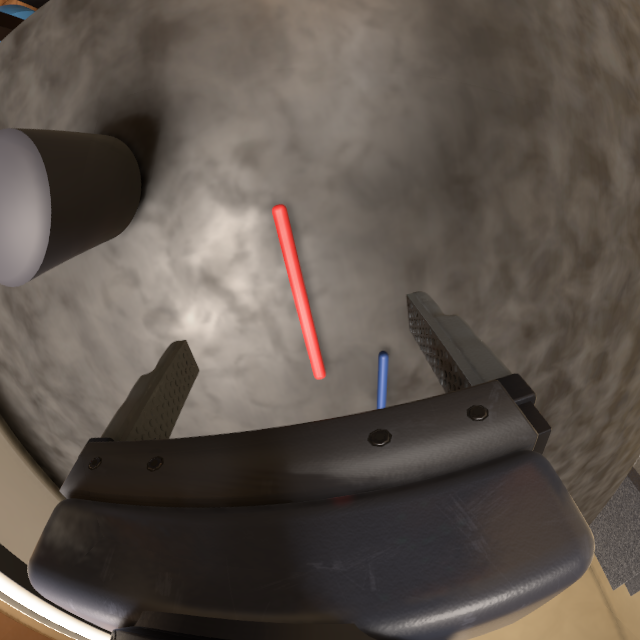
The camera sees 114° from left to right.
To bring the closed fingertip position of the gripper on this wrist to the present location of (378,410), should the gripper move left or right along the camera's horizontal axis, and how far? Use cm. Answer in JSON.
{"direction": "right", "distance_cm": 2.4}

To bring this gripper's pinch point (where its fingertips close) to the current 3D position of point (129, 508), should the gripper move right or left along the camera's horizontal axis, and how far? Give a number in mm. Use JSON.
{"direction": "left", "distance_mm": 28}

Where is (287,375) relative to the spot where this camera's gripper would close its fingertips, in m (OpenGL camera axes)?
(-0.015, -0.039, -0.108)

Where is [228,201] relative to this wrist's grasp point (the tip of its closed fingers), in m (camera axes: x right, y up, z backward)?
(-0.050, 0.087, -0.046)

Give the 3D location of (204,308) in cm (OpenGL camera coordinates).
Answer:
(-8.8, 0.9, -23.4)

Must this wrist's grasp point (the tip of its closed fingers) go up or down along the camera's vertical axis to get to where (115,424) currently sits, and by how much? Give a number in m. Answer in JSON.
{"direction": "down", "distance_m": 0.031}

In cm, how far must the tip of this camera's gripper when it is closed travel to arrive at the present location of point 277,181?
10.8

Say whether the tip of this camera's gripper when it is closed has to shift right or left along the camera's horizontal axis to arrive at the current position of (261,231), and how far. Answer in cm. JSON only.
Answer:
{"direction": "left", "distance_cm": 2.8}

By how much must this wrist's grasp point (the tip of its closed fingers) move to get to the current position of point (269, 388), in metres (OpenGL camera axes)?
(-0.031, -0.051, -0.113)

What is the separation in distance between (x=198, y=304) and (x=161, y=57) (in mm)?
190

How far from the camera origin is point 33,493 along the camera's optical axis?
0.287 meters

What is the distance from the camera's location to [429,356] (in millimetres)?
123

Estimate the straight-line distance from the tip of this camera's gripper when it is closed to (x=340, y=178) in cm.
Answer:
11.2

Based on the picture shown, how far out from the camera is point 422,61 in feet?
0.528

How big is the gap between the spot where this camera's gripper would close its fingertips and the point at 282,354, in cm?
10.2

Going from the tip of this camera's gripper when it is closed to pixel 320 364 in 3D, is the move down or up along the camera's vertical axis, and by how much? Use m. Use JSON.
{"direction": "down", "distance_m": 0.028}

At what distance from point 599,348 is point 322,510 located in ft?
1.292

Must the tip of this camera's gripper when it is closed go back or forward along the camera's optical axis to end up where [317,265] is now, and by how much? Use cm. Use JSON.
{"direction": "forward", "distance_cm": 6.8}

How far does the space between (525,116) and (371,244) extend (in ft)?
0.537

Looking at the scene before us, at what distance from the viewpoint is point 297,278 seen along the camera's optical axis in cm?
21.9
